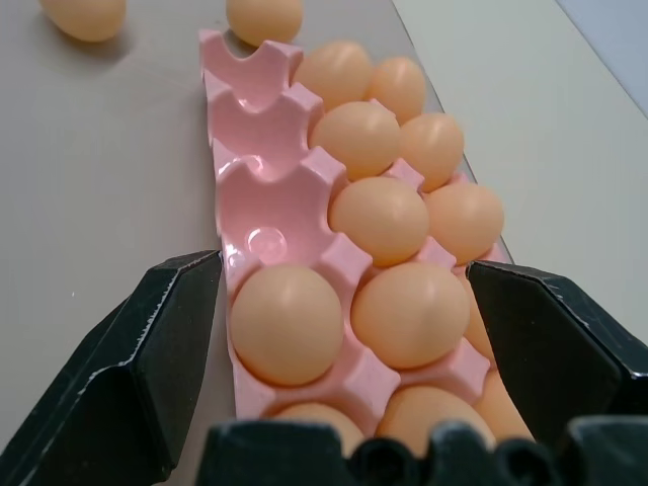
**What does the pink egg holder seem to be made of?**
Glossy plastic or ceramic

**In terms of distance to the camera, which is greater: the freshly seated egg near 287,322 or the point at 405,368?**
the point at 405,368

**Give me the depth of the point at 234,243. Report lengths in mm.**
146 millimetres

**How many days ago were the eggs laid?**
The photo can't show how old the eggs are.

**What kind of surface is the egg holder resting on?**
A plain, smooth grey surface

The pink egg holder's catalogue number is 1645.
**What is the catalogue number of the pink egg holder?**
1645

**Check whether the distance from the camera to the point at 268,171 exceeds 100 millimetres.**
yep

